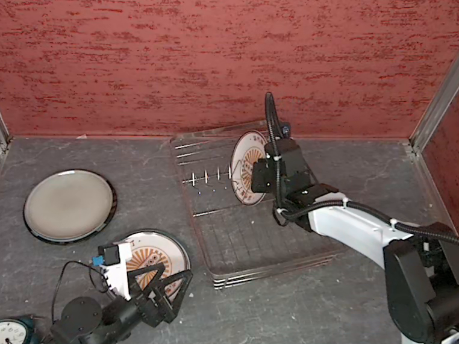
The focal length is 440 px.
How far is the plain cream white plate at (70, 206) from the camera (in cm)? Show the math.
Real size: about 22.1 cm
Opposite edges: (24, 206), (117, 206)
Size in pixels = 117 - 24 = 93 px
Depth = focal length * real size / size in pixels = 440 * 22.1 / 93 = 104.6 cm
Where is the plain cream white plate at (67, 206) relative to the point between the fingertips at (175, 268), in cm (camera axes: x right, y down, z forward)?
-27.3, -9.4, 28.5
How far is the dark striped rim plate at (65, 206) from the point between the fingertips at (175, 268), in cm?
40.6
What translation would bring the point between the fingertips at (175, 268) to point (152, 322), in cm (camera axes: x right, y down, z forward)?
-3.4, 6.8, -8.1
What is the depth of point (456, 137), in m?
1.134
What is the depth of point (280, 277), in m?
0.966
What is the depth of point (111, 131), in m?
1.277
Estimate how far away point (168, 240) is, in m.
0.994
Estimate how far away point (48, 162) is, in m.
1.201
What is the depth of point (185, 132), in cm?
126.4
